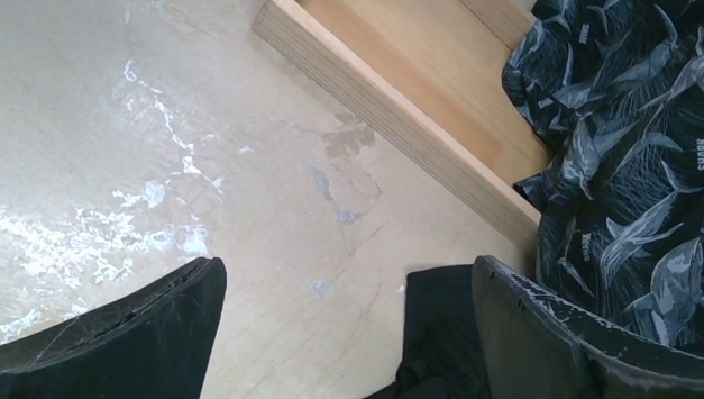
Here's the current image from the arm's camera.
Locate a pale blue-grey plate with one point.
Can't see any pale blue-grey plate.
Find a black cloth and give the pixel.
<445, 361>
